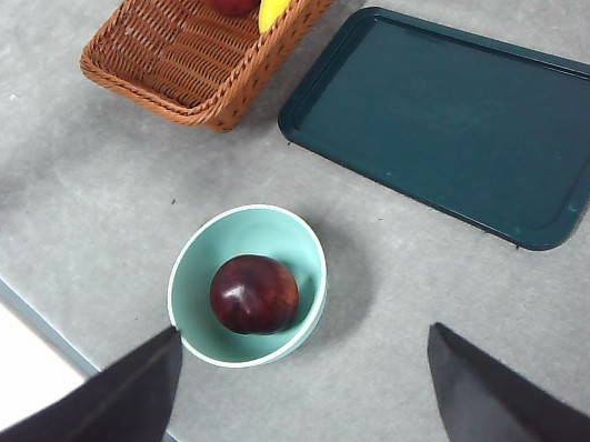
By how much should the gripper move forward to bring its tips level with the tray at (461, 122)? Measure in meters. About 0.314m along the axis.
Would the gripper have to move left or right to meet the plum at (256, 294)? The answer is left.
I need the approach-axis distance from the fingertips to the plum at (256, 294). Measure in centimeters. It's 19.9cm.
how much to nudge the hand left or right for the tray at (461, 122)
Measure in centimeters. 13.1cm to the right.
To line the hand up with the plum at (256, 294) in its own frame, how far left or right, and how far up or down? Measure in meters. Move the gripper 0.033m to the left and 0.101m down.
